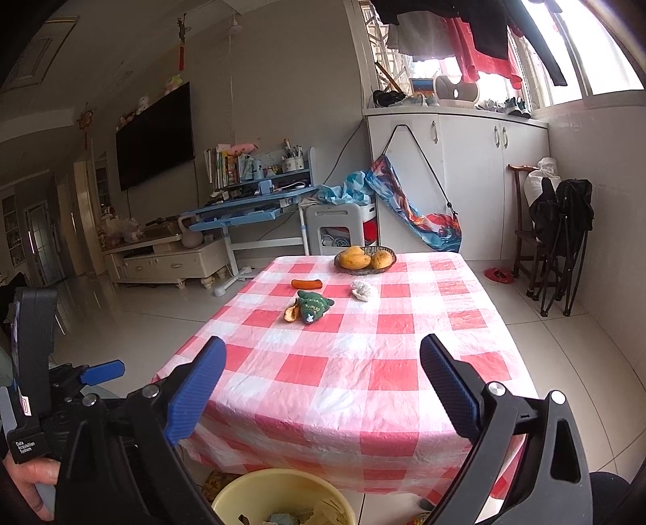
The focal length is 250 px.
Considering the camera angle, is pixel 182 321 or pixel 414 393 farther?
pixel 182 321

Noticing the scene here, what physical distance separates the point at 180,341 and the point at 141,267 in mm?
1191

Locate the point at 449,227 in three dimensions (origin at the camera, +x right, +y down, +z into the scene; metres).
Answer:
(0.701, -0.243, 1.230)

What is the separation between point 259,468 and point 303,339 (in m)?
0.279

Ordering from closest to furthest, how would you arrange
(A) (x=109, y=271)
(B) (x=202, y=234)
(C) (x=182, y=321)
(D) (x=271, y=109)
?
(C) (x=182, y=321)
(D) (x=271, y=109)
(B) (x=202, y=234)
(A) (x=109, y=271)

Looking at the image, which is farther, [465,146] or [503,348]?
[465,146]

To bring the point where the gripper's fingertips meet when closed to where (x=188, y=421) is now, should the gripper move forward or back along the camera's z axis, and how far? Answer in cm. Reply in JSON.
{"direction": "back", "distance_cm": 6.2}

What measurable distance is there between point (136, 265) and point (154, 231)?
15.71 inches

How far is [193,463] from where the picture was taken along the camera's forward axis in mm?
487

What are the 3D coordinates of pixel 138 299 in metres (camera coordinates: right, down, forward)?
(-1.575, 0.238, 1.693)

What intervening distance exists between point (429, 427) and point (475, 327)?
0.185 meters

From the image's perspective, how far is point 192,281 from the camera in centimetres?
185.4

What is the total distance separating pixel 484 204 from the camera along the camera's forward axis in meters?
1.184

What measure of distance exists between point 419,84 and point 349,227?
48.24 inches

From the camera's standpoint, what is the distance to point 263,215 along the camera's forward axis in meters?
1.177

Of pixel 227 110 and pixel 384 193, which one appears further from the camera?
pixel 227 110

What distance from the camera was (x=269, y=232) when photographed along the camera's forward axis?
1.770 m

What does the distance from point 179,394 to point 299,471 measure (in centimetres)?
34.5

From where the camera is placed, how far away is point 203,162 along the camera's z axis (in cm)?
170.7

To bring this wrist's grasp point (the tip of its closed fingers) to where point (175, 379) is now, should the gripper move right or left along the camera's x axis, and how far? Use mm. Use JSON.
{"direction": "left", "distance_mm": 56}

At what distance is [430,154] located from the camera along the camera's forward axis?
3.780 feet

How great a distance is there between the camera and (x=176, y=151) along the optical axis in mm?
1649

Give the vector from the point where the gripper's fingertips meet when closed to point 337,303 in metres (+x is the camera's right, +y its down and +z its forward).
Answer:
(0.026, 0.020, 0.314)

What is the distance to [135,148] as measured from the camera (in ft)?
5.612

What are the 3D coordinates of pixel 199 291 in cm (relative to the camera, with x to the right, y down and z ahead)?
(-91.2, 14.8, 167.5)

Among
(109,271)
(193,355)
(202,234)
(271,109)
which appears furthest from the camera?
(109,271)

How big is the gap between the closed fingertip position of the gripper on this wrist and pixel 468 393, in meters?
0.079
